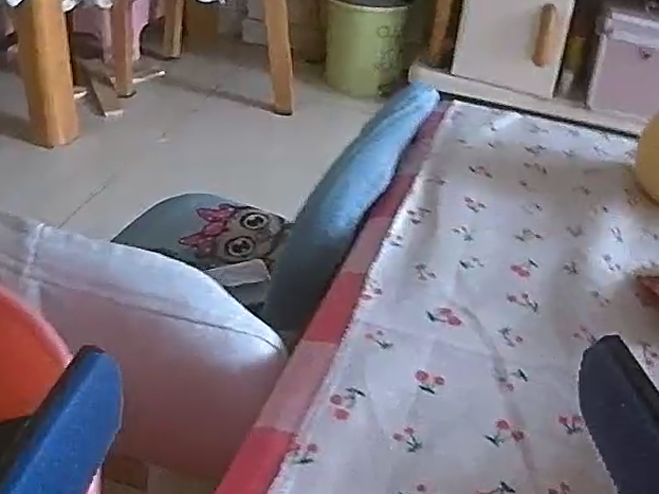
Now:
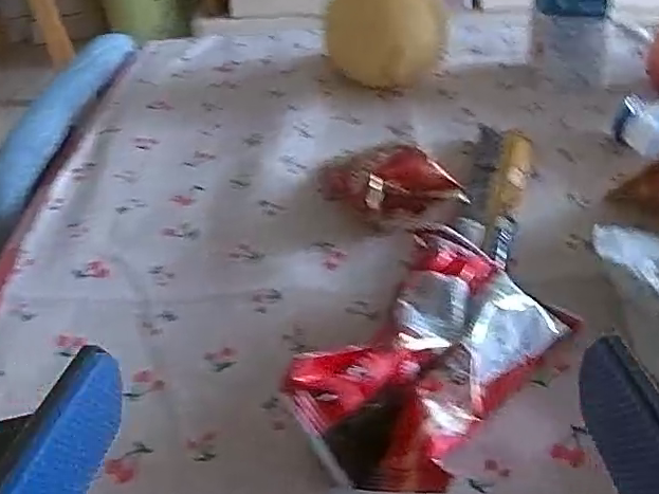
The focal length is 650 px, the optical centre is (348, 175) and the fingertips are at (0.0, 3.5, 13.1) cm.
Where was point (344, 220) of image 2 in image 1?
[655, 325]
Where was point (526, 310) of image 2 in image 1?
out of view
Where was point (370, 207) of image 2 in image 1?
out of view
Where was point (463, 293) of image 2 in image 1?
out of view
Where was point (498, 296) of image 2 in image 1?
out of view
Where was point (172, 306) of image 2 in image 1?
[523, 367]
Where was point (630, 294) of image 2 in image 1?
out of view
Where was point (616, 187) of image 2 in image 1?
out of view
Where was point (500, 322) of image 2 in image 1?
out of view
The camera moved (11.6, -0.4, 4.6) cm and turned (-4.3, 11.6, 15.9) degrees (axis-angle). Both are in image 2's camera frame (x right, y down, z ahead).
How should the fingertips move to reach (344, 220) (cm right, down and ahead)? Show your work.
Same point in image 1: (655, 325)
Lens distortion: too large to triangulate
Depth ≈ 30.5 cm
Right of the camera = (x - centre x) * depth / focal length = (344 - 348) * 30.5 / 650 = -0.2 cm
Down from the camera = (y - centre y) * depth / focal length = (220 - 175) * 30.5 / 650 = 2.1 cm
From the fingertips = (right, down, depth) - fingertips = (-0.2, 2.1, 30.5) - (0.0, 3.5, 13.1) = (-0.2, -1.4, 17.4) cm
Would the fingertips close on that exact spot? no
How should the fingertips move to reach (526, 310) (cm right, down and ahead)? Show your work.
Same point in image 1: out of view, so can't triangulate
Depth ≈ 22.6 cm
Right of the camera ≈ 6.4 cm
Down from the camera ≈ 4.9 cm
From the fingertips = (right, down, depth) - fingertips = (6.4, 4.9, 22.6) - (0.0, 3.5, 13.1) = (6.4, 1.4, 9.5) cm
Would the fingertips close on that exact spot? no
